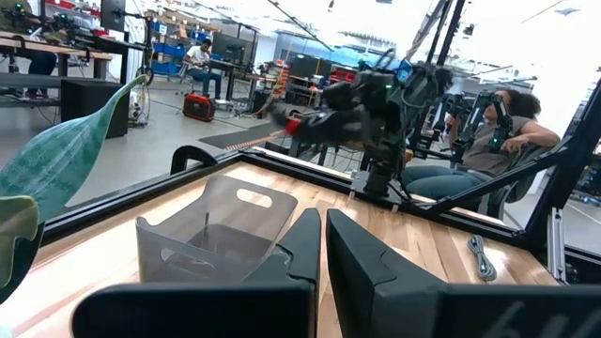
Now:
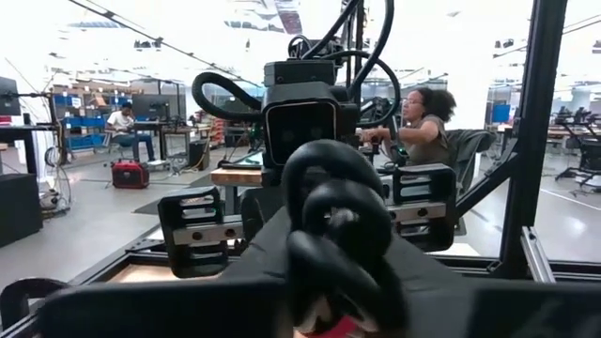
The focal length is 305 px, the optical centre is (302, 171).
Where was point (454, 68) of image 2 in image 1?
[542, 71]
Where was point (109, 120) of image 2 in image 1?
[188, 52]
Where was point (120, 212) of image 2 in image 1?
[187, 137]
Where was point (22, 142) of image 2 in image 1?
[120, 56]
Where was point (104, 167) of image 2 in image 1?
[176, 95]
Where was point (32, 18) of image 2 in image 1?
out of view
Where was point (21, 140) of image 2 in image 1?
[120, 54]
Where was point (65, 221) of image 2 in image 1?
[143, 133]
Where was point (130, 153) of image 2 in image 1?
[199, 88]
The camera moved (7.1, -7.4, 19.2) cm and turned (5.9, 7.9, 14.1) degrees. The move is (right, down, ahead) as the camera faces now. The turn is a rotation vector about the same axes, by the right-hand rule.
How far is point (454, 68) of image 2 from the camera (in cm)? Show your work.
Same point in image 1: (542, 71)
Lens distortion: small
Corrected for the turn = (542, 71) rotated by (-5.9, -7.9, -14.1) degrees = (451, 68)
Parallax in x = 451 - 454 = -3 px, too small to triangulate
Estimated depth ≈ 444.8 cm
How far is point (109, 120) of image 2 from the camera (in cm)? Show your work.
Same point in image 1: (188, 52)
Lens distortion: small
Corrected for the turn = (188, 52) rotated by (-5.9, -7.9, -14.1) degrees = (118, 117)
Parallax in x = 118 - 109 = 9 px, too small to triangulate
Estimated depth ≈ 486.5 cm
